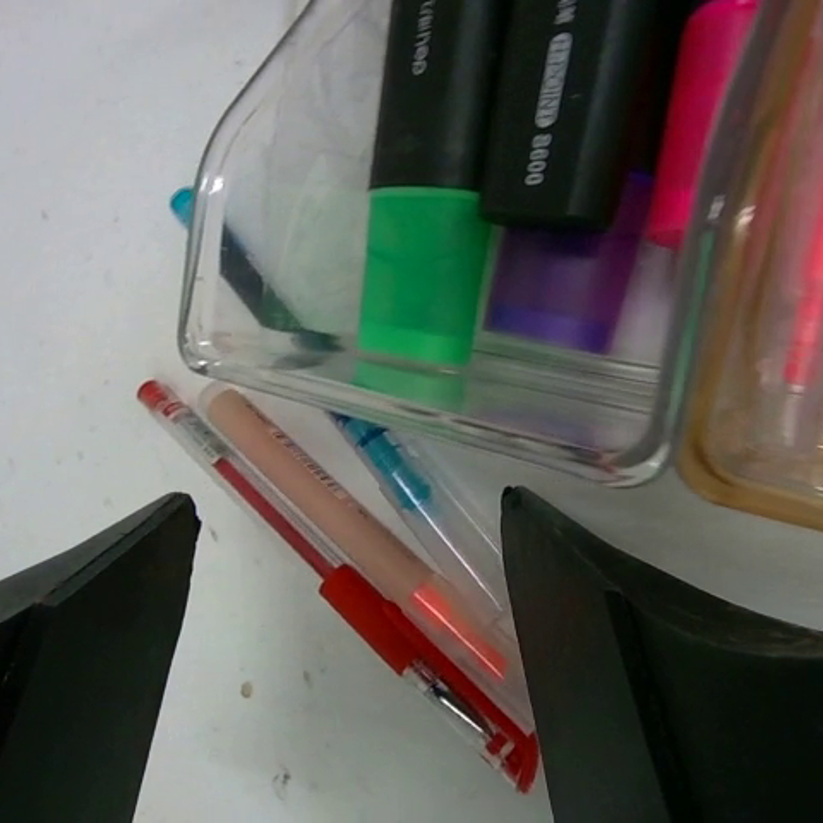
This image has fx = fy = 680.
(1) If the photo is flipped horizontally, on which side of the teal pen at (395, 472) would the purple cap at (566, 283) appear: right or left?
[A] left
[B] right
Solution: [A]
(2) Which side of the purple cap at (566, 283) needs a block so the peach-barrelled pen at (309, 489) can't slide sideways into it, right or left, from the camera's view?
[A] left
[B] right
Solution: [A]
